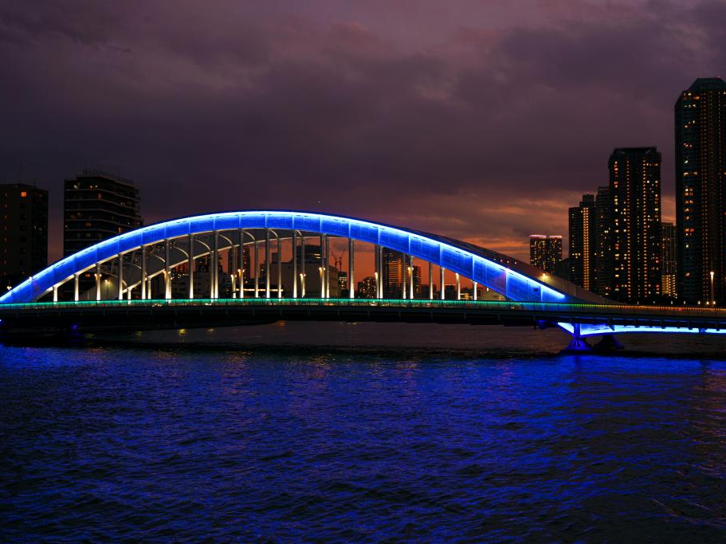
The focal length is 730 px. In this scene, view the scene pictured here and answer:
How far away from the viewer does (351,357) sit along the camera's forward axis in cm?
6991

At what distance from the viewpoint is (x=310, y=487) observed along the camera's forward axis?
22.3 m

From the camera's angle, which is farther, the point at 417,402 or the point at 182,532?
the point at 417,402

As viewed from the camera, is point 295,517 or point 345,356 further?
point 345,356

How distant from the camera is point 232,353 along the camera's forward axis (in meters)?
74.8

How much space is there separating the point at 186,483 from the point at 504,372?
35.1 meters

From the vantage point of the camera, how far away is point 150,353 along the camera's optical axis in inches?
2938

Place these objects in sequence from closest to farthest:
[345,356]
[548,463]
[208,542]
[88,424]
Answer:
[208,542], [548,463], [88,424], [345,356]

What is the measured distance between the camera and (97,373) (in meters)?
54.5

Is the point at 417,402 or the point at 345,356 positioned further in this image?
the point at 345,356

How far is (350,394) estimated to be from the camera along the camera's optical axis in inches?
1665

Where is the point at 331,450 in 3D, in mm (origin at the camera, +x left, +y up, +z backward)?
(1198, -6733, -27449)

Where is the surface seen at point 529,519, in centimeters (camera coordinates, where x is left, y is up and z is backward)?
(-440, -656, -1915)

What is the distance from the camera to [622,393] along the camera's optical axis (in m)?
40.9

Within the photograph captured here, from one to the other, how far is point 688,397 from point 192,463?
27.9 m

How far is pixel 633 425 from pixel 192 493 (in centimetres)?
1955

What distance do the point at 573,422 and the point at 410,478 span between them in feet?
39.9

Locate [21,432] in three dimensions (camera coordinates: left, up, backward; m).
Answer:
(14.70, -6.90, -31.58)

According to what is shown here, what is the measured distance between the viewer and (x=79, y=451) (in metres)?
27.7

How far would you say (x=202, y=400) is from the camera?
134 ft

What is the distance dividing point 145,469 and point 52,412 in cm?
1458

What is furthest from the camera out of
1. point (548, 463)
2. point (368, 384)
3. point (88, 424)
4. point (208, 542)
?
point (368, 384)

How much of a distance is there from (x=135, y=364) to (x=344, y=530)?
157 feet
